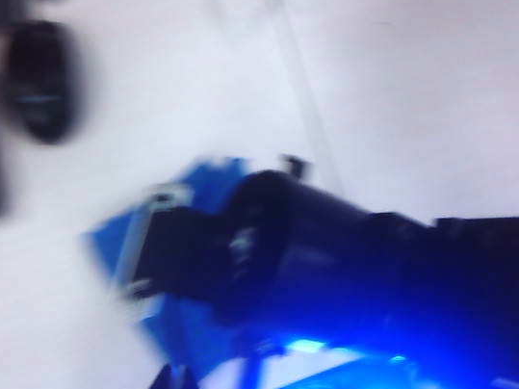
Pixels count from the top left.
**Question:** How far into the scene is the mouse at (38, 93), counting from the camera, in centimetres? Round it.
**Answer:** It's 36 centimetres away.

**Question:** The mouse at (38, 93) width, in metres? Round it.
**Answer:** It measures about 0.06 metres.

